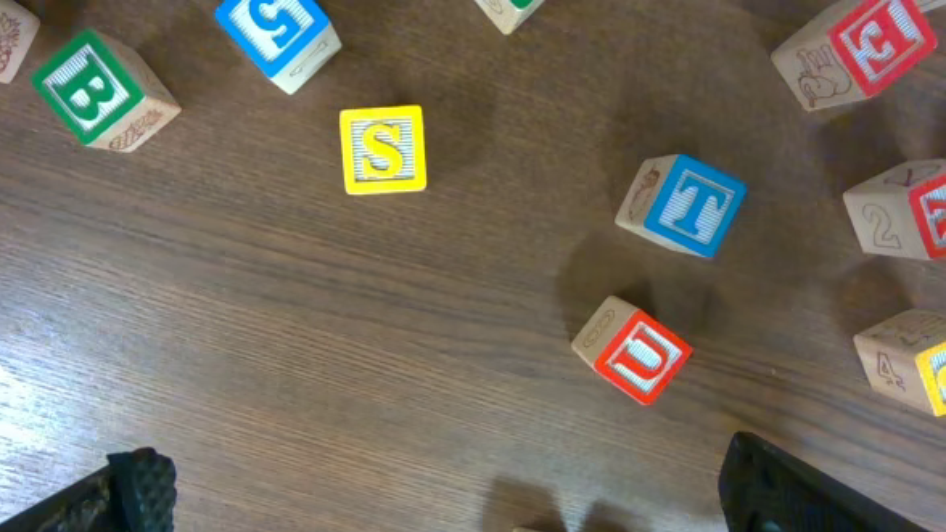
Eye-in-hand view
Question: From the camera's view, which side of the gripper is the block seen at <100, 87> not on, left or right?
Answer: right

Question: Splitting the image with a vertical line between the block seen at <100, 87> and the cube seen at <679, 209>, is the block seen at <100, 87> in the right or left part?
Answer: left

Question: Which way should the camera turn, right or left, for the cube seen at <679, 209> to still be visible after whatever is at the centre of the current view has left the frame?
Answer: right

